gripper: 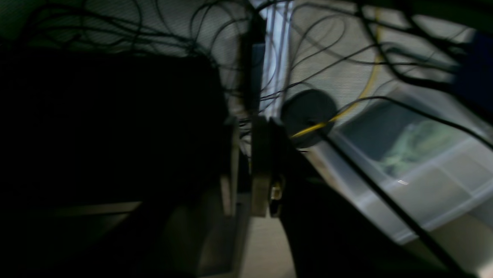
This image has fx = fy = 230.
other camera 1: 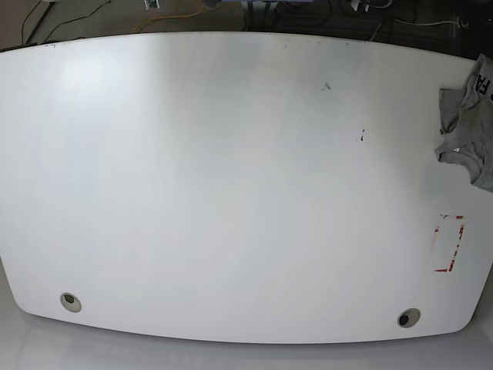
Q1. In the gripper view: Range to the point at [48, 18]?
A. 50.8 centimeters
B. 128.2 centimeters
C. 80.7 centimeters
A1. A

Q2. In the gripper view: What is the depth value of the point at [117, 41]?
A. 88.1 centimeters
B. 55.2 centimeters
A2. B

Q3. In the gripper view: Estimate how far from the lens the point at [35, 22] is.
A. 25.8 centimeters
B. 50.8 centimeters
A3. B

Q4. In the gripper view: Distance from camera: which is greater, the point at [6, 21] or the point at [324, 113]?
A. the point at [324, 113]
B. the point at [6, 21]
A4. A

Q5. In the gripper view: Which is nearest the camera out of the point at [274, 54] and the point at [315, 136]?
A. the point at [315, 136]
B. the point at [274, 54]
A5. B

